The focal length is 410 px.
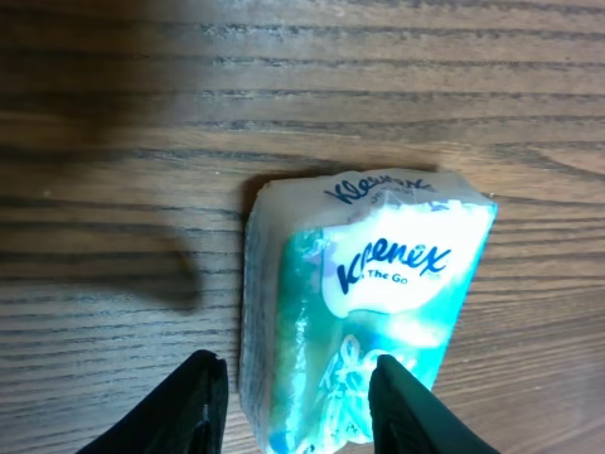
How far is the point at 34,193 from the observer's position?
7.7cm

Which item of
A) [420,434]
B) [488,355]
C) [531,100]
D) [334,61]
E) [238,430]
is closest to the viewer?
[420,434]

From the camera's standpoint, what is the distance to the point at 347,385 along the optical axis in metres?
0.096

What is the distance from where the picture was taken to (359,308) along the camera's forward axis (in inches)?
3.43

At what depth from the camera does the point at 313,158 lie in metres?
0.094

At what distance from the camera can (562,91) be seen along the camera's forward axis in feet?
0.365

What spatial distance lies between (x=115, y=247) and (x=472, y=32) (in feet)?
0.305

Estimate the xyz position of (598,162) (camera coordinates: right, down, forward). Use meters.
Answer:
(0.094, -0.021, 0.131)

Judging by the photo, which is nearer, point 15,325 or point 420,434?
point 420,434

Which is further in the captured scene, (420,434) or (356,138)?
(356,138)

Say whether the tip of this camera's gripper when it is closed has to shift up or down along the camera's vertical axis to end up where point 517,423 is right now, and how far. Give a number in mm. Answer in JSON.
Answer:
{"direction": "down", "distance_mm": 67}

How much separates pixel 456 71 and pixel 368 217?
0.149 ft

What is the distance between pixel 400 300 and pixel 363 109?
0.044 meters

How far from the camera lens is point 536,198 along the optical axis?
0.129m

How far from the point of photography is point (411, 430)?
68 millimetres

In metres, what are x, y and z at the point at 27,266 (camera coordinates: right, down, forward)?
(-0.057, 0.008, 0.083)

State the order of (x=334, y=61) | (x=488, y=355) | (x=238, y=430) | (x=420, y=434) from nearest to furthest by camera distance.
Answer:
1. (x=420, y=434)
2. (x=334, y=61)
3. (x=238, y=430)
4. (x=488, y=355)

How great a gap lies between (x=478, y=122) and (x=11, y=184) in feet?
0.348

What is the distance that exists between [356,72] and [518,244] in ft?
0.286

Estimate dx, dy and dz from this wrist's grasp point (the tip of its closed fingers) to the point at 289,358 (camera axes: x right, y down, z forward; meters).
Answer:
(0.000, -0.006, -0.007)

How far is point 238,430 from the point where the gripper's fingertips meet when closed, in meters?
0.055

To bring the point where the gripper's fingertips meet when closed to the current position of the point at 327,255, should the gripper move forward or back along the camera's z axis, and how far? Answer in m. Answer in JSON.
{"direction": "back", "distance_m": 0.017}

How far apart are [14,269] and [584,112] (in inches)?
5.92

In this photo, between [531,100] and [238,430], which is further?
[238,430]

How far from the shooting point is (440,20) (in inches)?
3.51

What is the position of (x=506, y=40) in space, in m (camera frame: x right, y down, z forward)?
(0.048, -0.044, 0.097)

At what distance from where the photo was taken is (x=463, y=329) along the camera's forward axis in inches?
5.94
